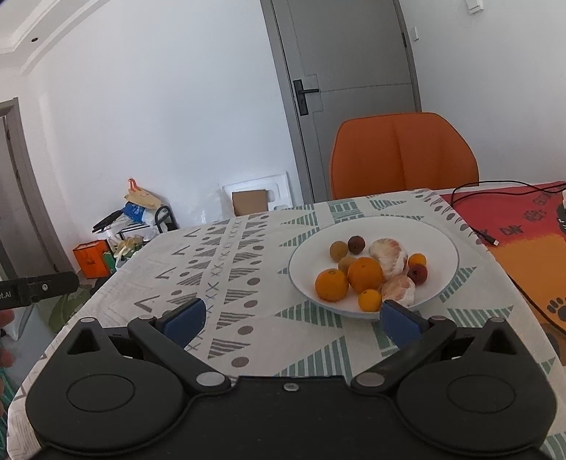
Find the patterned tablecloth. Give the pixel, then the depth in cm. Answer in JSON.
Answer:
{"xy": [247, 257], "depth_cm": 44.5}

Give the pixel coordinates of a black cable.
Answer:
(491,239)

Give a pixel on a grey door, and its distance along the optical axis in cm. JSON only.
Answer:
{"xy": [349, 85], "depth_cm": 150.3}

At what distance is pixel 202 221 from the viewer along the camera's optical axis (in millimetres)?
1793

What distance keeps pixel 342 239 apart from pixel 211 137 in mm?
1594

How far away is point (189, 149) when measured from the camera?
5.826 feet

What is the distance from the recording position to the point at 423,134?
2.438 ft

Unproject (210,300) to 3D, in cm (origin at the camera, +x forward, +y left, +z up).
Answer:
(36.4, 10.3, -9.8)

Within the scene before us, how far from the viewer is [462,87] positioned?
93.7cm

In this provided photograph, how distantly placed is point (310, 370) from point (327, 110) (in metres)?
1.639

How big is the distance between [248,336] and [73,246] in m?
2.803

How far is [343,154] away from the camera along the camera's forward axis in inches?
29.84

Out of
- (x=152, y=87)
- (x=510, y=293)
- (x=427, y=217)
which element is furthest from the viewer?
(x=152, y=87)

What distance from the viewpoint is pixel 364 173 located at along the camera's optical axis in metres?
0.765

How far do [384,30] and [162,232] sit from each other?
6.763 ft

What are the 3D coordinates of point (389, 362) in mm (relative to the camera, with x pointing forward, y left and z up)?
(61, -28, -35)

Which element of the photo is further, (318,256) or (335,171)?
(335,171)

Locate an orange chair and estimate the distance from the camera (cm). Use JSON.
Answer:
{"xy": [402, 155], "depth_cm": 78.1}

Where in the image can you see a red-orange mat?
[531,232]

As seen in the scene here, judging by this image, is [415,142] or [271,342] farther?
[415,142]

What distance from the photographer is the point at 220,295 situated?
37.1 centimetres

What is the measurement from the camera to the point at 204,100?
5.323 feet

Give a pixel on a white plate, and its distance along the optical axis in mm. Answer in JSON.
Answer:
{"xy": [444, 246], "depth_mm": 296}
